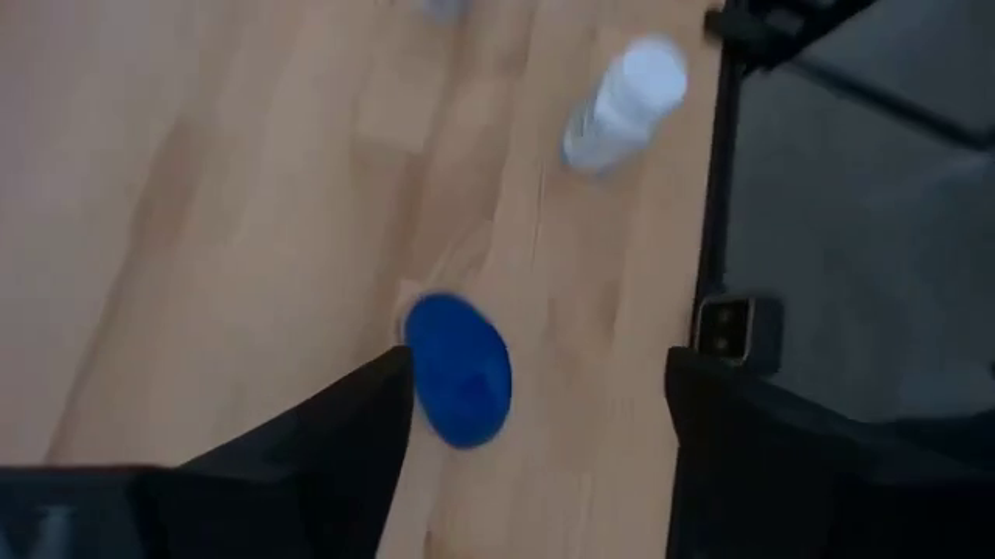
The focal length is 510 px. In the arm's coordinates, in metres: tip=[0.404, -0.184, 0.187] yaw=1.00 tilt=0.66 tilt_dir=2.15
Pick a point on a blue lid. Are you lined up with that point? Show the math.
Blue lid: at (459, 370)
Going straight down, the gripper lands at: (448, 390)
Offset right in the image ≈ 0.004 m
Offset up in the image ≈ 0.009 m
Image right, in the arm's axes = (cos(yaw), sin(yaw)) = (cos(1.00), sin(1.00)) = (0.540, 0.841)
Image up, in the arm's axes = (-sin(yaw), cos(yaw)) = (-0.841, 0.540)
Move = offset right * image right + offset up * image up = 0.004 * (0.540, 0.841) + 0.009 * (-0.841, 0.540) = (-0.005, 0.008) m
Target = tip + move = (0.404, -0.184) + (-0.005, 0.008) = (0.399, -0.176) m
Length of the move = sqrt((-0.005)^2 + 0.008^2) = 0.009 m
Lined up (within 0.02 m)? 0.009 < 0.02, so yes
